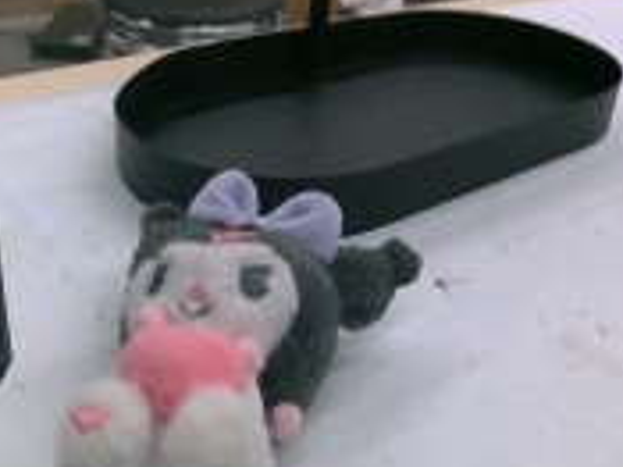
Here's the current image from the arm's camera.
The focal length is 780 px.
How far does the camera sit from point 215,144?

Maybe 382 mm.

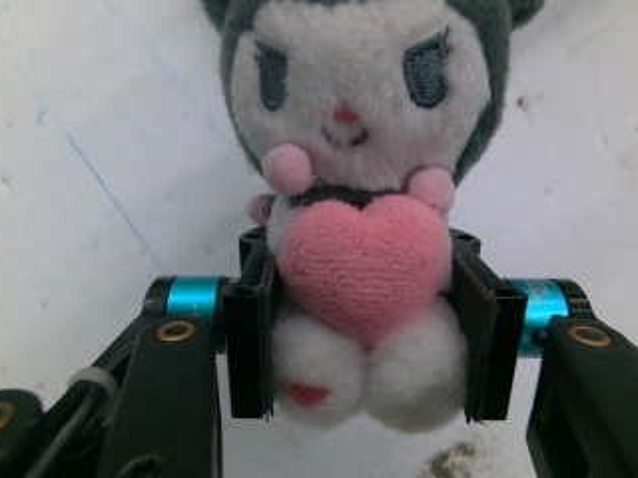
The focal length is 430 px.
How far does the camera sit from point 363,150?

Maybe 65 mm.

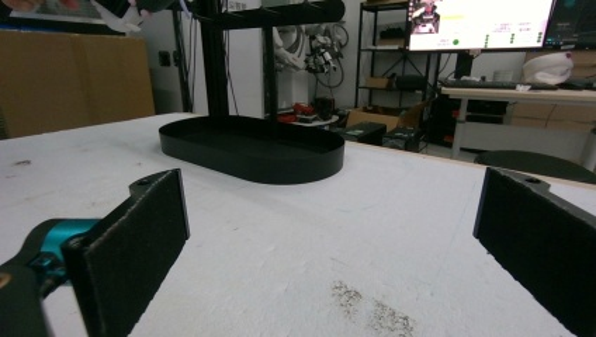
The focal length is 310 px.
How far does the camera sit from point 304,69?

Maybe 2841 mm.

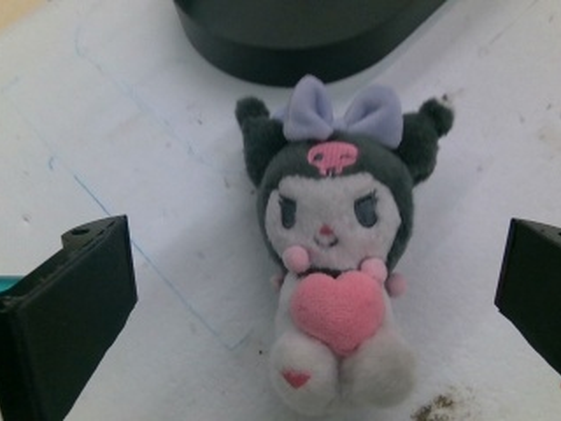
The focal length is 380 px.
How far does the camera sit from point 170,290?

Maybe 176 mm.

